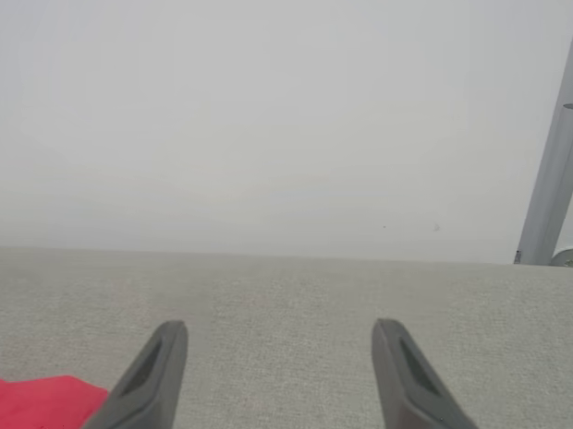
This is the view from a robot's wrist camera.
Estimate how far from the lens point x=210, y=325 is.
(1) 21 centimetres
(2) 34 centimetres
Answer:
(2)
Of point x=98, y=370 and point x=91, y=167, which has the smaller depth?
(1) point x=98, y=370
(2) point x=91, y=167
Answer:
(1)
Depth to point x=327, y=218, please.
(1) 36 centimetres
(2) 20 centimetres
(3) 63 centimetres
(4) 111 centimetres
Answer:
(3)
how far away is point x=518, y=129 from the camera in this shot
(1) 36 centimetres
(2) 56 centimetres
Answer:
(2)
So how far away from us is point x=371, y=255 in this picture?
(1) 17 centimetres
(2) 34 centimetres
(3) 65 centimetres
(4) 125 centimetres
Answer:
(3)
What's the range from the camera to point x=360, y=241?
(1) 64 centimetres
(2) 119 centimetres
Answer:
(1)
Now find how far point x=371, y=255 is from point x=327, y=218.
(1) 34 centimetres
(2) 17 centimetres
(3) 9 centimetres
Answer:
(3)
